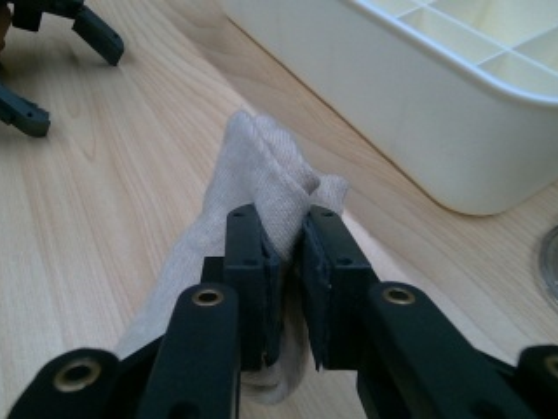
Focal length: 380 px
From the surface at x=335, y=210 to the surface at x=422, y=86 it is 8.4 cm.
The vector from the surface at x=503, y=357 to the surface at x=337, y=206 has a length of 9.9 cm.
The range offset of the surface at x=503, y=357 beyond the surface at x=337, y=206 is 3.6 cm.
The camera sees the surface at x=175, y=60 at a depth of 29.0 cm.
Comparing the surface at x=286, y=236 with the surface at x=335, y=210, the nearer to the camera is the surface at x=286, y=236.
